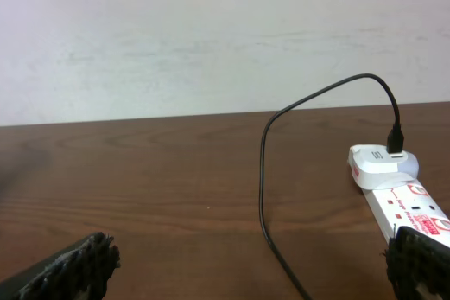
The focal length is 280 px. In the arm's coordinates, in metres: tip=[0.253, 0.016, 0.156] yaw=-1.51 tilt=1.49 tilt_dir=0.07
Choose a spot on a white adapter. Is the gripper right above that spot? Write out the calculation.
White adapter: pixel (404, 207)
Going straight down, the gripper lands: below the picture
Error right in the picture ≈ 0.156 m
Error up in the picture ≈ 0.170 m
Picture right, in the arm's axes = (cos(yaw), sin(yaw)) = (cos(-1.51), sin(-1.51)) = (0.061, -0.998)
Picture up, in the arm's axes = (-sin(yaw), cos(yaw)) = (0.998, 0.061)
Move = error right · picture right + error up · picture up = 0.156 · (0.061, -0.998) + 0.170 · (0.998, 0.061) = (0.179, -0.145) m
New position = tip + move = (0.253, 0.016) + (0.179, -0.145) = (0.432, -0.129) m
Distance to move = √(0.179² + (-0.145)²) = 0.230 m
Lined up (within 0.02 m)? 0.230 ≥ 0.02, so no
